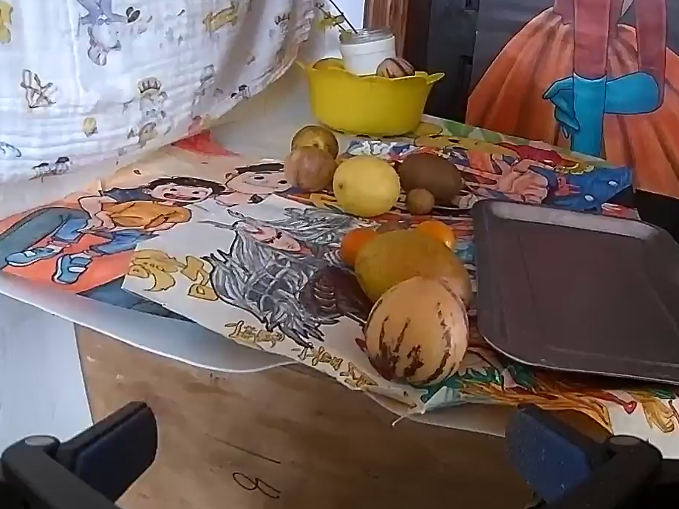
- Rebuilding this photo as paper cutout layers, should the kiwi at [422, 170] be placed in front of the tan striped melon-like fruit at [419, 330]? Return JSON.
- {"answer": "no"}
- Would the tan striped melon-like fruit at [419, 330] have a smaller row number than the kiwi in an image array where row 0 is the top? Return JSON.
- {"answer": "no"}
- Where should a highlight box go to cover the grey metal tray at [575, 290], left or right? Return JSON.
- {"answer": "right"}
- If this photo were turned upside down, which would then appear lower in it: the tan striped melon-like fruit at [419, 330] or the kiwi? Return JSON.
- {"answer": "the kiwi"}
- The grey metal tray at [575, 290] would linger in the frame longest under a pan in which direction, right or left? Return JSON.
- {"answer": "right"}
